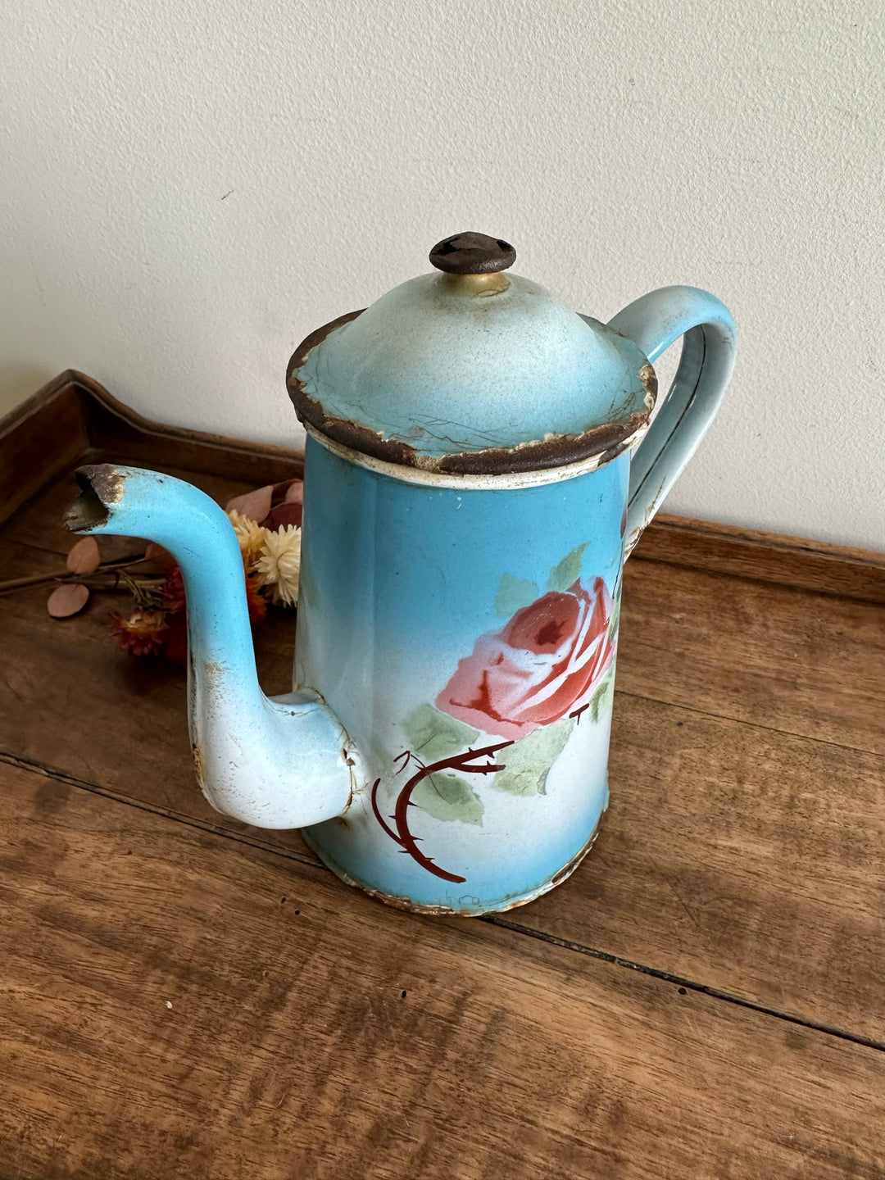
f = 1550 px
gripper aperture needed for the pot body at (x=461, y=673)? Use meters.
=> 0.104 m
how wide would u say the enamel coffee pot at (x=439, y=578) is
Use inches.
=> 7.7 in
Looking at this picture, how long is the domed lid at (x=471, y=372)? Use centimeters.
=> 11.1 cm
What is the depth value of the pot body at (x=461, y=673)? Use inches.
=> 19.5 in
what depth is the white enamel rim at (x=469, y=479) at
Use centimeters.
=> 45.7 cm
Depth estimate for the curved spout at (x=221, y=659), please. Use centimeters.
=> 48.3 cm
